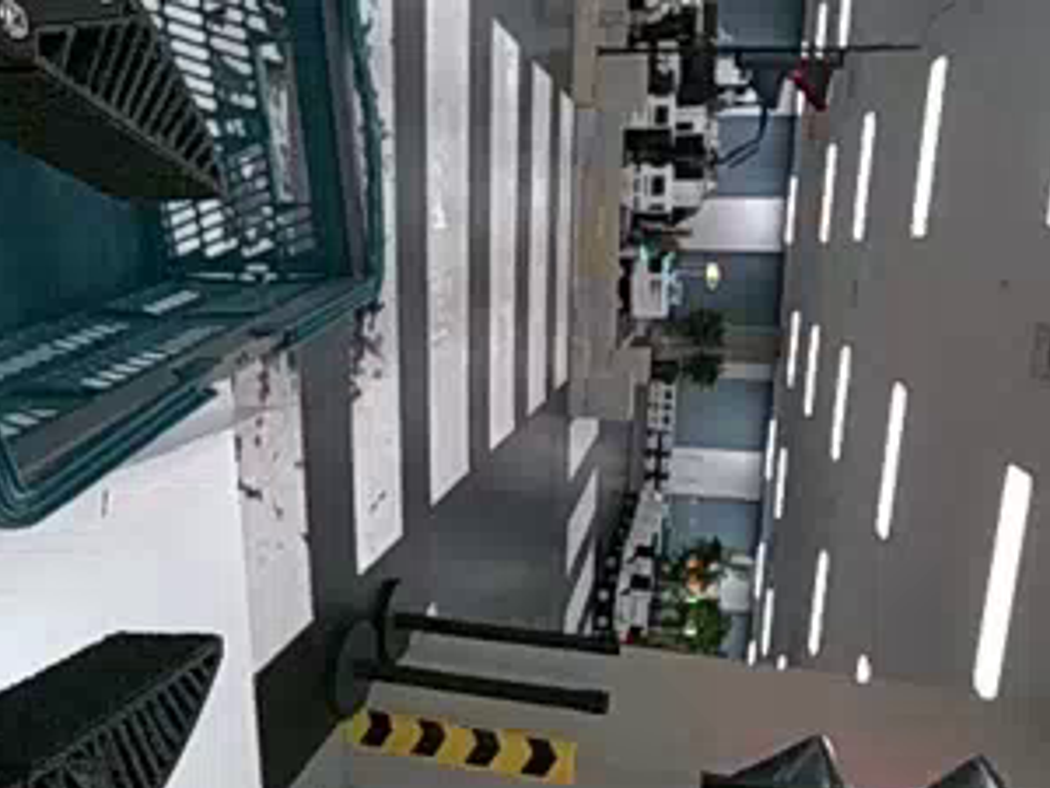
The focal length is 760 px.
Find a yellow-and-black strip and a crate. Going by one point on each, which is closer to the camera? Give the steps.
Yellow-and-black strip: pixel (498, 751), depth ≈ 247.8 cm
Crate: pixel (82, 302), depth ≈ 43.9 cm
Depths: 43.9 < 247.8
Closer: crate
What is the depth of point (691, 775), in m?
2.38
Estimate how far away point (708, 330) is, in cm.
1370.4
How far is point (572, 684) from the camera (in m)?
2.95
